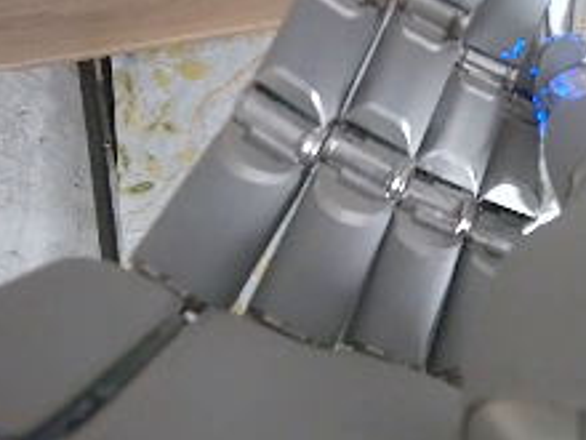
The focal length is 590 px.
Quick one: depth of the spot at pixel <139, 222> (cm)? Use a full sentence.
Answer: The spot at pixel <139, 222> appears at a camera distance of 71.5 centimeters.
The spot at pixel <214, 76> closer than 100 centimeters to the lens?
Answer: yep
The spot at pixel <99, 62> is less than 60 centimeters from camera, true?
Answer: nope
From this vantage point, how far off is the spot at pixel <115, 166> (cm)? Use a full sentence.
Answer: The camera is separated from the spot at pixel <115, 166> by 75.0 centimeters.
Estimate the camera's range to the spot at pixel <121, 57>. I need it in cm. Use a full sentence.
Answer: From the viewpoint of this photo, the spot at pixel <121, 57> is 75.9 centimeters away.
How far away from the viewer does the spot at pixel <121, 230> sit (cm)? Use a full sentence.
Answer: The picture puts the spot at pixel <121, 230> at a depth of 72.2 centimeters.
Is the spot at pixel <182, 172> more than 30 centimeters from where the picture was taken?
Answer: yep
